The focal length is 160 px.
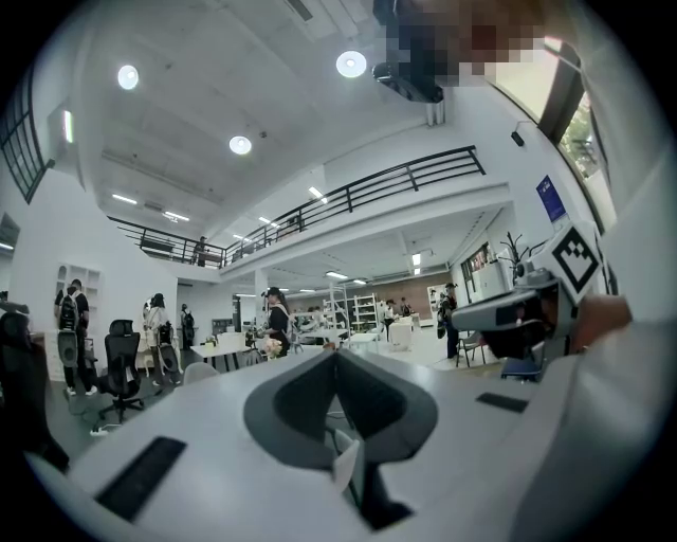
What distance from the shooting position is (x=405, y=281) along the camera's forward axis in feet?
20.770

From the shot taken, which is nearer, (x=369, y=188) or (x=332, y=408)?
(x=332, y=408)

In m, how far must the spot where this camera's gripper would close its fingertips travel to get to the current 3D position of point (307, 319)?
3.595

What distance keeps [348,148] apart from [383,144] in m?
0.851

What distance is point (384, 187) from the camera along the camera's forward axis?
108.64 inches

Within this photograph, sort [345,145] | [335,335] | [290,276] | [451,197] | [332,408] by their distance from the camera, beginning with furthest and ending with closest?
[290,276], [345,145], [335,335], [451,197], [332,408]

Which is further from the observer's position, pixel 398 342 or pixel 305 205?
pixel 398 342

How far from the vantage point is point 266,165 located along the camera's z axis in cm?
425.2

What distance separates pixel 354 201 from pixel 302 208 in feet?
4.406

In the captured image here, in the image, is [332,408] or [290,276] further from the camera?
[290,276]

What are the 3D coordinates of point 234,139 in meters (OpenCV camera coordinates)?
(-2.241, -2.908, 2.563)

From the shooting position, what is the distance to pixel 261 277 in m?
3.923

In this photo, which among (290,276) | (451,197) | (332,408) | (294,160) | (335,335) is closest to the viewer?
(332,408)

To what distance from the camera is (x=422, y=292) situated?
5.967 metres

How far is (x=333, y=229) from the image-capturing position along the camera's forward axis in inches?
111.27

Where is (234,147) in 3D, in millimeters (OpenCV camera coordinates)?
(-2331, -2830, 2750)

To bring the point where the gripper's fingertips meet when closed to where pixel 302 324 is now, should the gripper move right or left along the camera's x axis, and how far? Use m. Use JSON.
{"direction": "left", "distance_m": 0.757}

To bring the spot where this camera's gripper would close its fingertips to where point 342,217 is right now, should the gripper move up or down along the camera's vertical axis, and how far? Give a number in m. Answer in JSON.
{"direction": "up", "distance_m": 1.009}

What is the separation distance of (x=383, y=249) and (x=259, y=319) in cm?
359.0

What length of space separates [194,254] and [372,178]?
583.2cm

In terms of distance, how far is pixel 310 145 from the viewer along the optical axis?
3609 millimetres

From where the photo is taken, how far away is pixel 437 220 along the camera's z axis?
2228 mm

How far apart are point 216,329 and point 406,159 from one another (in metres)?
8.015

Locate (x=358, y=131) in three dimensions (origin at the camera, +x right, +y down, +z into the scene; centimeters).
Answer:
(54.0, -337.5, 313.1)

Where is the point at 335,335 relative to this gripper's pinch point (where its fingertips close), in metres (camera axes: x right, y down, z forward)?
(-0.008, 1.108, 2.637)

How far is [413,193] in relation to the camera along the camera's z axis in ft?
7.415

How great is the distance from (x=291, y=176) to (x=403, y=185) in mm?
3097
